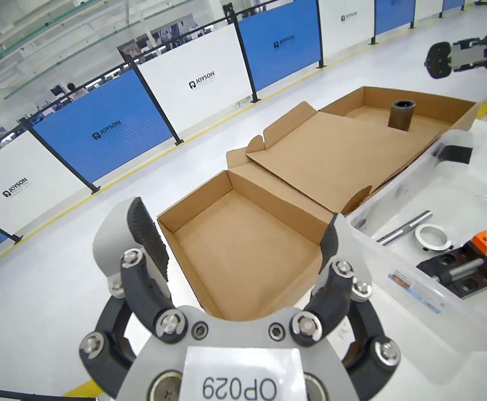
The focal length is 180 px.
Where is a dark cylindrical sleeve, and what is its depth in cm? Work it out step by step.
Location: (401, 113)
Edges: (390, 112), (412, 117)
Apparent size = sqrt((412 - 390)^2 + (117 - 112)^2) = 23 px
True size ≈ 5.2 cm
Depth = focal length * true size / apparent size = 180 * 5.2 / 23 = 40.7 cm
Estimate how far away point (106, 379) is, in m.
0.053
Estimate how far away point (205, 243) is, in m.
0.408
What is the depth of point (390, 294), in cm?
23.4
